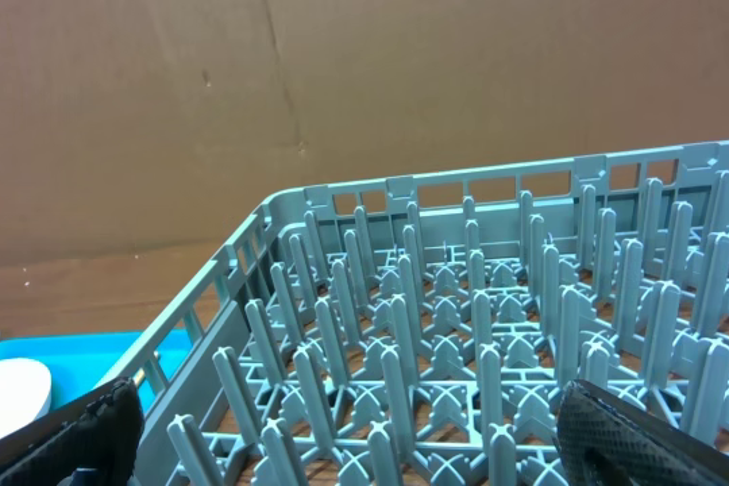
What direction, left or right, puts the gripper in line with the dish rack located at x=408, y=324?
right
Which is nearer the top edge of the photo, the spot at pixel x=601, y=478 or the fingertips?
the fingertips
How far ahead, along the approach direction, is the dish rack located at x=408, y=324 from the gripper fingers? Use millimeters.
approx. 174 millimeters
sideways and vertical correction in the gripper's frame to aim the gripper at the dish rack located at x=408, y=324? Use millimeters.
39 millimeters right / 103 millimeters down
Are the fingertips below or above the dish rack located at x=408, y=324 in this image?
below
